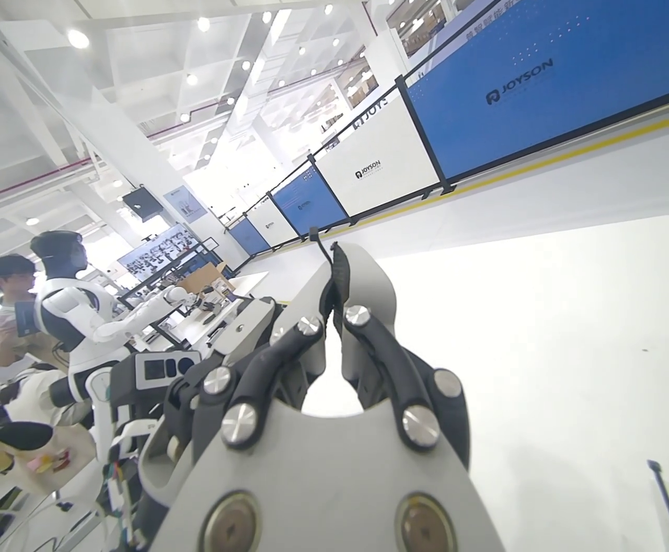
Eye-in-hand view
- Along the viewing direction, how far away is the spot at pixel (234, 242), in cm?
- ~456 cm
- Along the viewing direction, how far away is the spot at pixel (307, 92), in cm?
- ~566 cm
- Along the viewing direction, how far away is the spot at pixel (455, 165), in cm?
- ~215 cm
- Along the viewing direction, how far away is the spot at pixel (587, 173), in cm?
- ~142 cm
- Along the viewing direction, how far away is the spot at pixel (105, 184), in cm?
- ~434 cm
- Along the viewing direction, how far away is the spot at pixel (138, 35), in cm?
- ~332 cm
